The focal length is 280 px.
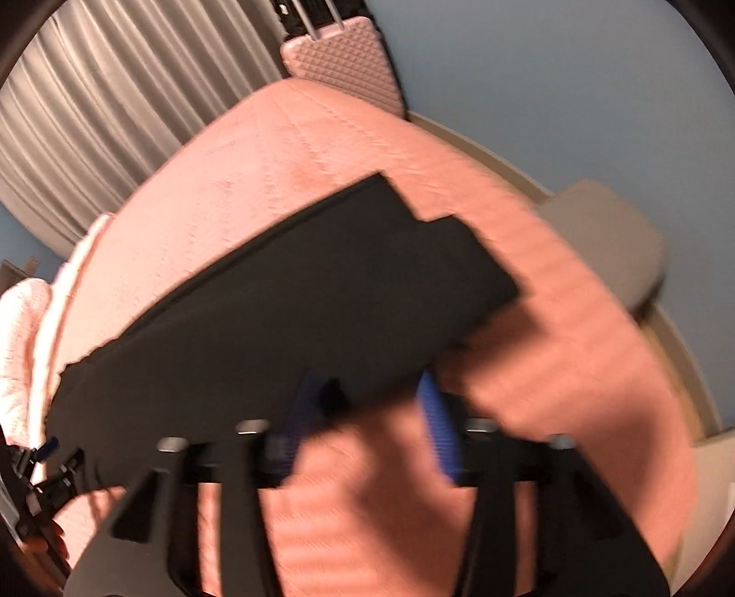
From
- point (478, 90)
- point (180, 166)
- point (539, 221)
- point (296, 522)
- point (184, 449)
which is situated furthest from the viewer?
point (478, 90)

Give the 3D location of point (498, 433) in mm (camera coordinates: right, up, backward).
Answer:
(40, -41, -73)

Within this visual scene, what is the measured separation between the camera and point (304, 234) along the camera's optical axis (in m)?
0.236

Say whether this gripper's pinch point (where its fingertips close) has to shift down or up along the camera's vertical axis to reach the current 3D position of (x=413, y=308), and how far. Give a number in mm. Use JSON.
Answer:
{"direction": "up", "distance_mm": 32}

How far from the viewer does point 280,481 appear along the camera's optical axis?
0.064 m

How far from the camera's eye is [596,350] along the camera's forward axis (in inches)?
4.89

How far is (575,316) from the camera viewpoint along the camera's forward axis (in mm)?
139

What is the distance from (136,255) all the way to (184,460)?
52.1cm

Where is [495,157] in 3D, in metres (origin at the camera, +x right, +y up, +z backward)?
(0.486, 0.534, -0.899)

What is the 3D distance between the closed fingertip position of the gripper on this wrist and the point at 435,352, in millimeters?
36

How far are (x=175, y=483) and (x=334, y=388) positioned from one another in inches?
3.93

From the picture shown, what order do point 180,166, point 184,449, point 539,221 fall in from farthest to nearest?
point 180,166 → point 539,221 → point 184,449

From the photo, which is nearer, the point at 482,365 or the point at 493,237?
the point at 482,365

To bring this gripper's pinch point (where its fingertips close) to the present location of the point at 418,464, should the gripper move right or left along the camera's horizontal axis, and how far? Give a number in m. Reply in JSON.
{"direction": "right", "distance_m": 0.026}

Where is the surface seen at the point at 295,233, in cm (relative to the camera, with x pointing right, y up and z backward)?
(-6.3, 5.8, -24.1)

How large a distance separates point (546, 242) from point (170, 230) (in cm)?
50.6

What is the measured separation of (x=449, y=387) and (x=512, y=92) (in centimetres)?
92.6

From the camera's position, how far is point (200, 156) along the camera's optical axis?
1.888 feet

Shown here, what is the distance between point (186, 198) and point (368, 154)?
36.9cm

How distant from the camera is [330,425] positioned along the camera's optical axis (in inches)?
5.99

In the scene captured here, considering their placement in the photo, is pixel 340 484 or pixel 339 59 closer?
pixel 340 484

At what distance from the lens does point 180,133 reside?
45.39 inches

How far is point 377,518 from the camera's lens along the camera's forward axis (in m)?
0.116

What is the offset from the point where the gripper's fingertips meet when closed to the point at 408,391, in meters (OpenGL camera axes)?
(0.022, -0.014, -0.021)

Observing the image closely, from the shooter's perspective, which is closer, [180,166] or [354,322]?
[354,322]

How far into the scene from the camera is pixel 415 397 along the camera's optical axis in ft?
0.482

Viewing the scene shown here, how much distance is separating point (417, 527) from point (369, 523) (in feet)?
0.083
